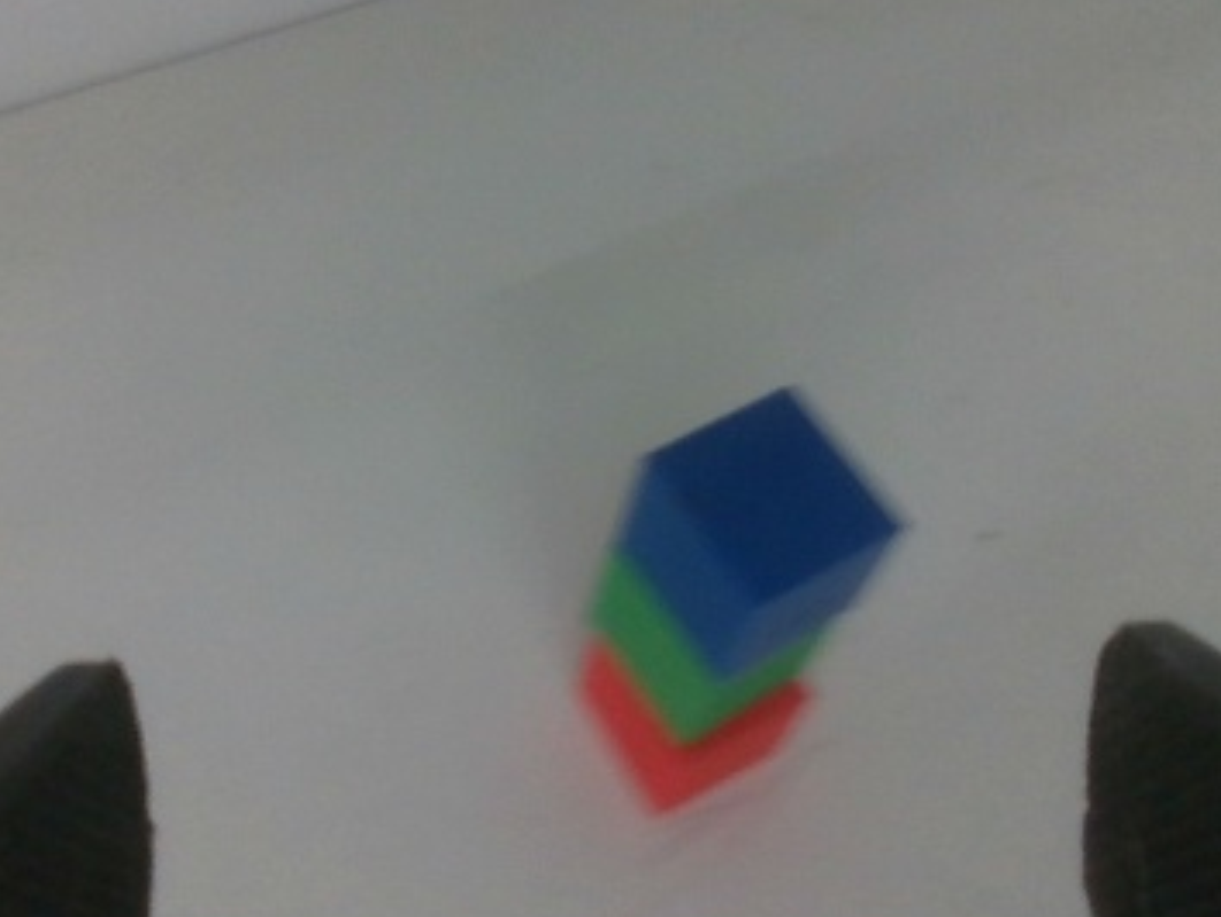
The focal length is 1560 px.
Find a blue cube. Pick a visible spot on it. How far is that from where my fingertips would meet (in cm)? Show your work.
Where the fingertips would meet: at (645, 751), depth ≈ 11.9 cm
Blue cube: at (760, 525), depth ≈ 40.0 cm
Ahead = object depth − fingertip depth = 40.0 − 11.9 = 28.1 cm
Right of the fingertips ≈ 3.8 cm
Down from the fingertips ≈ 1.0 cm
Total distance = √(ahead² + right² + down²) = √(28.1² + 3.8² + 1.0²) = 28.4 cm
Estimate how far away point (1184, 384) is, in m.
0.637
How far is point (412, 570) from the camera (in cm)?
55.7
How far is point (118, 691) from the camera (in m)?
0.112
